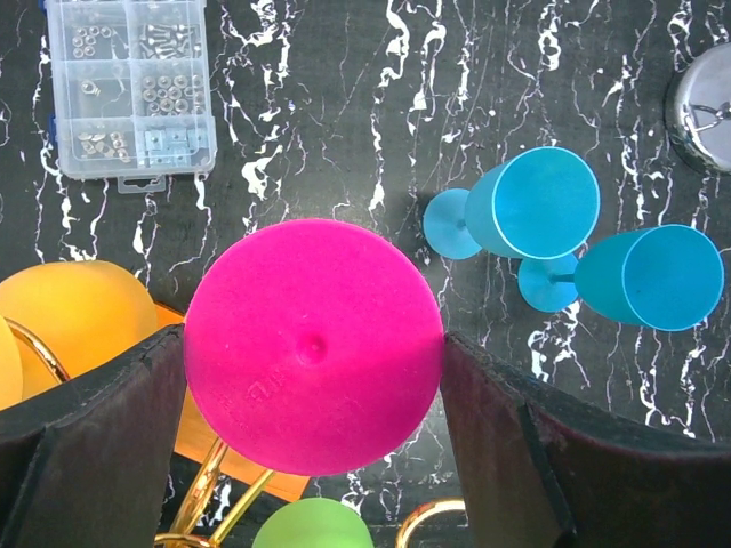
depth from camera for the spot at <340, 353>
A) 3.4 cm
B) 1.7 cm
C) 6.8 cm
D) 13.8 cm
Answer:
D) 13.8 cm
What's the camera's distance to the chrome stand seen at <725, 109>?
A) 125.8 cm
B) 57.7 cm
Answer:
B) 57.7 cm
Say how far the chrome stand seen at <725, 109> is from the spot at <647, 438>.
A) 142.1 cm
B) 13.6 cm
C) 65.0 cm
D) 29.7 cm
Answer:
C) 65.0 cm
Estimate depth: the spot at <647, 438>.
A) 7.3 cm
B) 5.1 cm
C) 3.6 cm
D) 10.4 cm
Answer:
A) 7.3 cm
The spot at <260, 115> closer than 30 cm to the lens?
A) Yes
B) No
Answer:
B) No
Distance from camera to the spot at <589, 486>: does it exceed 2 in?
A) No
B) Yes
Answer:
B) Yes
